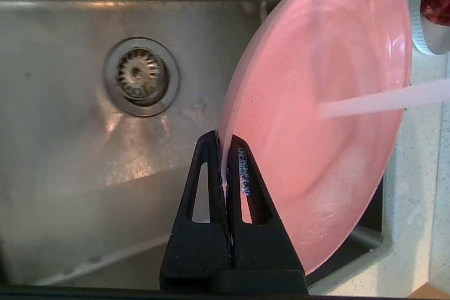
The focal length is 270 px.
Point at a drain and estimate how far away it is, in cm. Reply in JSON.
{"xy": [140, 75], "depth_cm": 42.0}
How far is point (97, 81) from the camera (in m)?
0.393
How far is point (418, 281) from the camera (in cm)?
44.7
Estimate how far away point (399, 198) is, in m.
0.383
